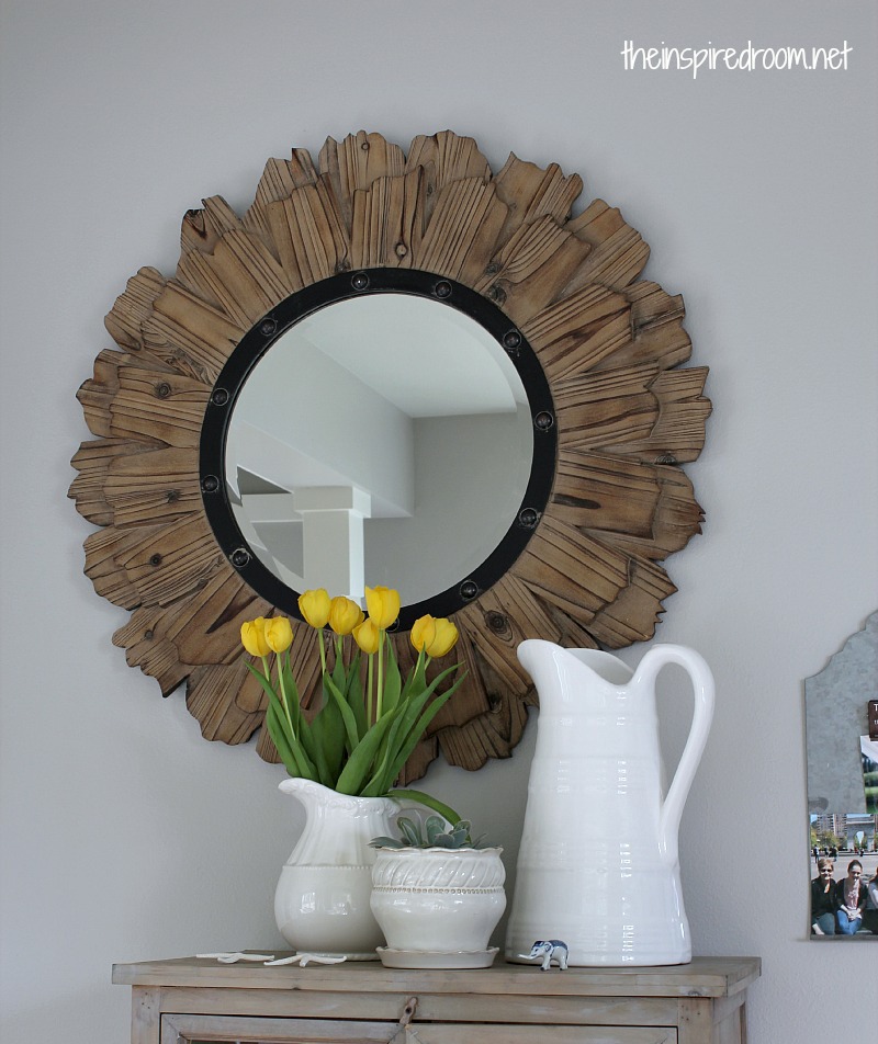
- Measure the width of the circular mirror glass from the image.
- roughly 41 centimetres
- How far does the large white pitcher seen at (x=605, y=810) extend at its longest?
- roughly 34 centimetres
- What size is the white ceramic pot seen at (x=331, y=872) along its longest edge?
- roughly 18 centimetres
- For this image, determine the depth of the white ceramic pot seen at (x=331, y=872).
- roughly 222 centimetres
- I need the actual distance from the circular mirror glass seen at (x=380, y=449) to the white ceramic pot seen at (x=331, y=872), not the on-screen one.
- roughly 55 centimetres
